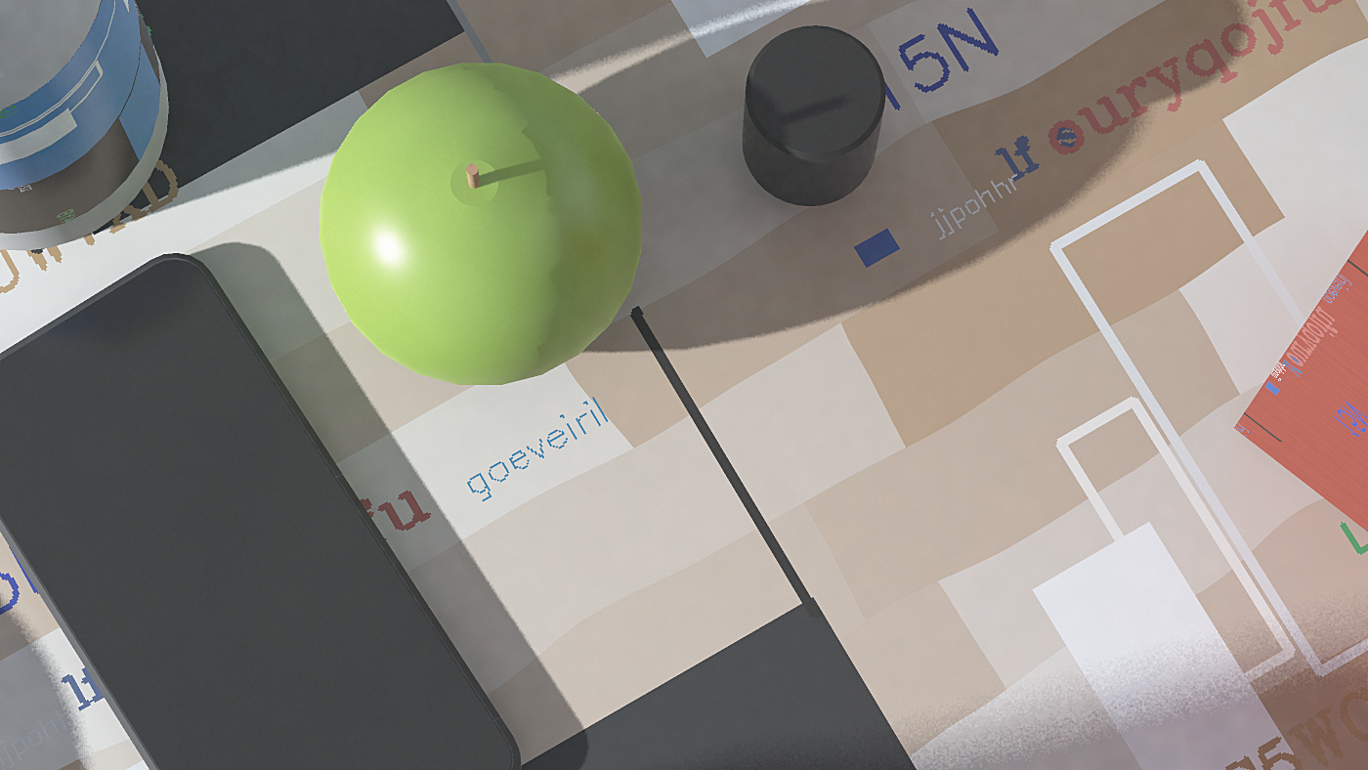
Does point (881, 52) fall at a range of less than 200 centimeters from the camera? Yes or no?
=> Yes.
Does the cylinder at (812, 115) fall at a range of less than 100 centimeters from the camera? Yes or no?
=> Yes.
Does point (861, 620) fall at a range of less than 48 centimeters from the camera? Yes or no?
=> No.
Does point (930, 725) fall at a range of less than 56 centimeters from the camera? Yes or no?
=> No.
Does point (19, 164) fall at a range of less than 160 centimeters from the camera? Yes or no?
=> Yes.
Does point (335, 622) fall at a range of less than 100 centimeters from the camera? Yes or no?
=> Yes.
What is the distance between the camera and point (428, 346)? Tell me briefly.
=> The camera is 81.2 centimeters from point (428, 346).
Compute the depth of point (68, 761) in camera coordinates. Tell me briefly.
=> About 83.8 centimeters.
